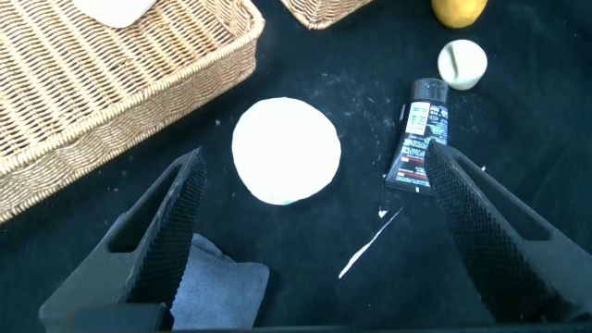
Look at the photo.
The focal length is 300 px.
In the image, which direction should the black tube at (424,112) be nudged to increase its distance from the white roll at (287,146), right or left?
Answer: right
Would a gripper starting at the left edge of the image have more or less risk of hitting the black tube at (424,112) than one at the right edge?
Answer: less
